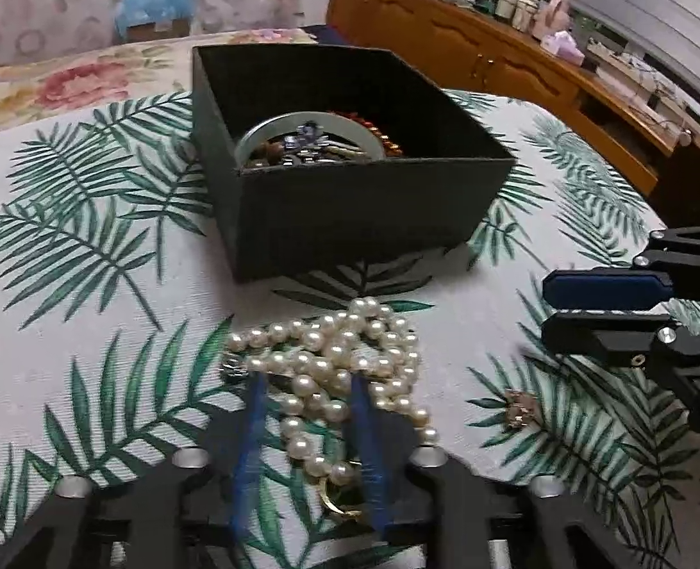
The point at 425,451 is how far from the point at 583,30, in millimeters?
1778 mm
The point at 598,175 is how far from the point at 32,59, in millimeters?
2105 mm
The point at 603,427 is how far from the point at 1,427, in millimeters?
253 mm
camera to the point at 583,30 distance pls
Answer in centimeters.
114.3 cm
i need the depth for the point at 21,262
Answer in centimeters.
13.1 cm
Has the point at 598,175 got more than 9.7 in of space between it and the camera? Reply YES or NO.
YES
